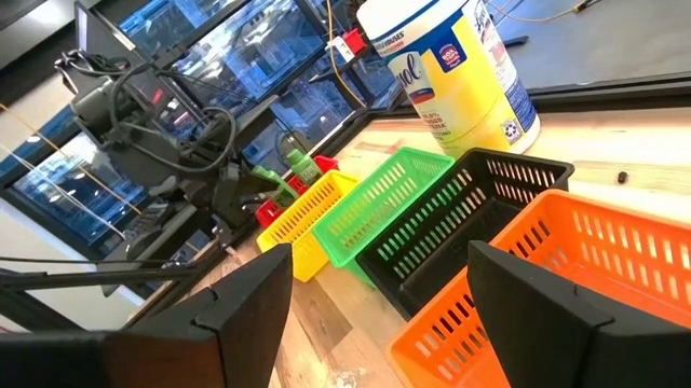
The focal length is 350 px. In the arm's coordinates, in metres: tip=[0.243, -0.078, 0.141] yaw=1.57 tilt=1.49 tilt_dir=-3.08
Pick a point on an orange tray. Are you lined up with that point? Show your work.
Orange tray: at (615, 248)
Spot straight below the gripper: below the picture
Gap right in the picture ≈ 0.082 m
Gap up in the picture ≈ 0.078 m
Picture right, in the arm's axes = (cos(yaw), sin(yaw)) = (cos(1.57), sin(1.57)) = (0.001, 1.000)
Picture up, in the arm's axes = (-sin(yaw), cos(yaw)) = (-1.000, 0.001)
Move = gap right * picture right + gap up * picture up = 0.082 * (0.001, 1.000) + 0.078 * (-1.000, 0.001) = (-0.078, 0.082) m
New position = tip + move = (0.243, -0.078) + (-0.078, 0.082) = (0.165, 0.004) m
Length of the move = sqrt((-0.078)^2 + 0.082^2) = 0.113 m
Lined up (within 0.02 m)? 0.113 >= 0.02, so no
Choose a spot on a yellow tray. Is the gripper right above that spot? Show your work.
Yellow tray: at (288, 230)
Spot straight below the gripper: below the picture
Gap right in the picture ≈ -0.214 m
Gap up in the picture ≈ 0.355 m
Picture right, in the arm's axes = (cos(yaw), sin(yaw)) = (cos(1.57), sin(1.57)) = (0.001, 1.000)
Picture up, in the arm's axes = (-sin(yaw), cos(yaw)) = (-1.000, 0.001)
Move = gap right * picture right + gap up * picture up = -0.214 * (0.001, 1.000) + 0.355 * (-1.000, 0.001) = (-0.355, -0.214) m
New position = tip + move = (0.243, -0.078) + (-0.355, -0.214) = (-0.112, -0.292) m
Length of the move = sqrt((-0.355)^2 + (-0.214)^2) = 0.415 m
Lined up (within 0.02 m)? 0.415 >= 0.02, so no
